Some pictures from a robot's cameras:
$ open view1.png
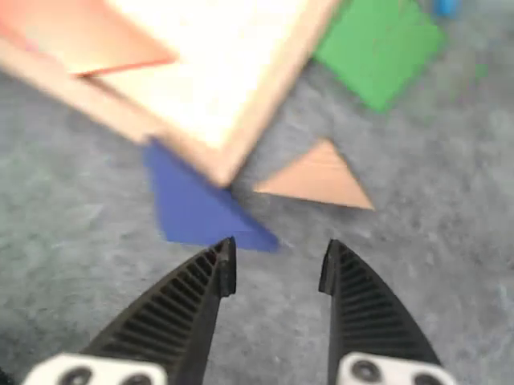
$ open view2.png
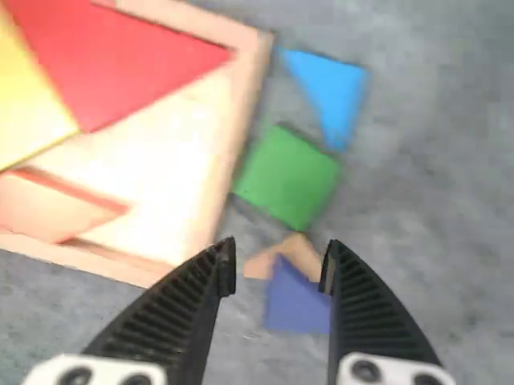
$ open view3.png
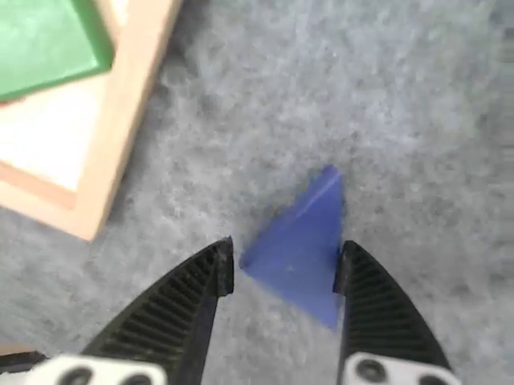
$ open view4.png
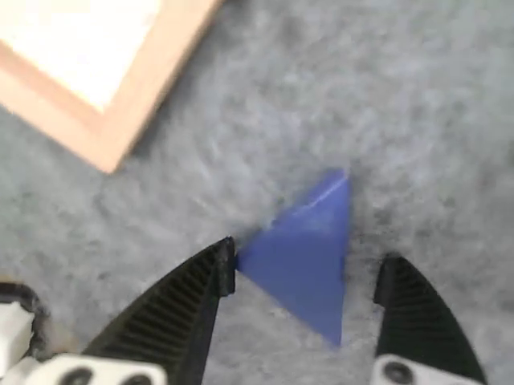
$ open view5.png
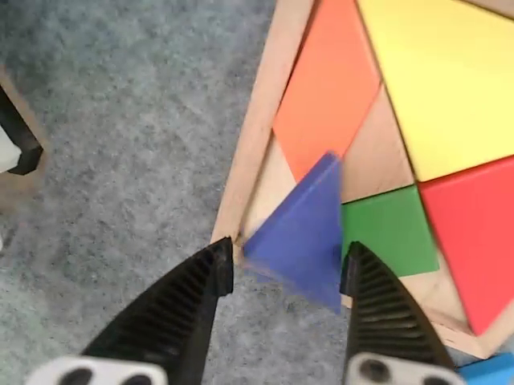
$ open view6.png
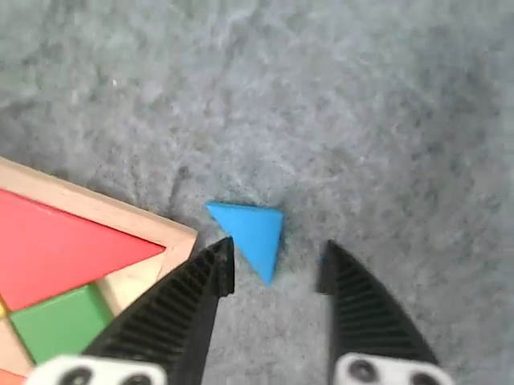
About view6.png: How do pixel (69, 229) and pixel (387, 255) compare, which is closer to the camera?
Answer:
pixel (69, 229)
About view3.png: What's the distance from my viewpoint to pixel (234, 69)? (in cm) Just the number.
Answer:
11
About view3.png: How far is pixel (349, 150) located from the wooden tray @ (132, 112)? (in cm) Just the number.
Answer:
7
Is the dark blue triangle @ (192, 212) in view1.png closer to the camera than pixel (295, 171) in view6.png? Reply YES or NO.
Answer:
YES
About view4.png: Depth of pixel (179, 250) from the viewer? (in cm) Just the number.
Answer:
12
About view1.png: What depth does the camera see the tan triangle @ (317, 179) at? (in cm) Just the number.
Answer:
14
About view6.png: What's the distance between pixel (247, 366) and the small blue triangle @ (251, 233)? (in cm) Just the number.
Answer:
7
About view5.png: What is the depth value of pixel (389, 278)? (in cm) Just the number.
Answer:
10
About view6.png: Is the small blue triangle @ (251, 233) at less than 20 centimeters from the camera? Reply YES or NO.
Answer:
YES
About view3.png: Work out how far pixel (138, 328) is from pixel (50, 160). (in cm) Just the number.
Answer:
7
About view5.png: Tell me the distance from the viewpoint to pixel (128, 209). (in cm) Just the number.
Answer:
16
